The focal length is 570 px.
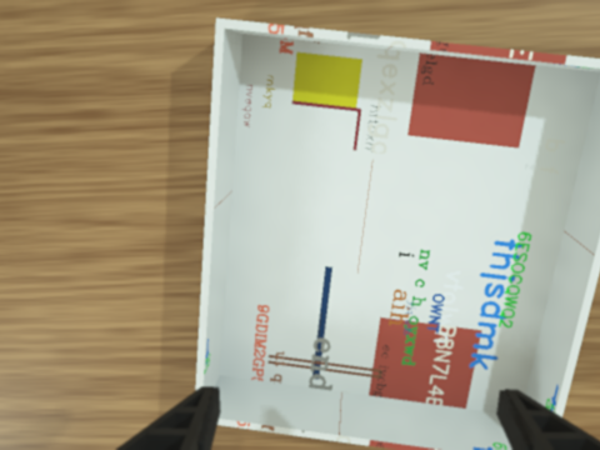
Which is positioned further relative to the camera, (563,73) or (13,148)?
(13,148)

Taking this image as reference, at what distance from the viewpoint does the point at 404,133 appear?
23.8 cm

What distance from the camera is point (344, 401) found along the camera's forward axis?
26.6 centimetres

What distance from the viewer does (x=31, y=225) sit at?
270 mm

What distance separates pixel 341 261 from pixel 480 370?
0.083m

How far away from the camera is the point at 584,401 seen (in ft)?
0.872

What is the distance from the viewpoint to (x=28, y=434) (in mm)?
301

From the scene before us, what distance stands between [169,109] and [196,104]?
0.041ft

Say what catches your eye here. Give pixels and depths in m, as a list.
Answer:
- tray (403, 230): 0.250 m

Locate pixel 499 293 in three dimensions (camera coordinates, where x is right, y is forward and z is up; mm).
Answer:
(89, 253, -30)

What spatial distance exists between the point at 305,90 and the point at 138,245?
0.346ft

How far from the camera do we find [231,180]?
0.817ft

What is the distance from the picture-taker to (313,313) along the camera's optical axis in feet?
0.867

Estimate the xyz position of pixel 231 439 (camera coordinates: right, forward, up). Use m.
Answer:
(-0.034, 0.290, -0.108)

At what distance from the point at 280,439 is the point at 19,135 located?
19.0 cm

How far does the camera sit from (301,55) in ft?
0.769

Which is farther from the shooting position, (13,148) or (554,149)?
(13,148)
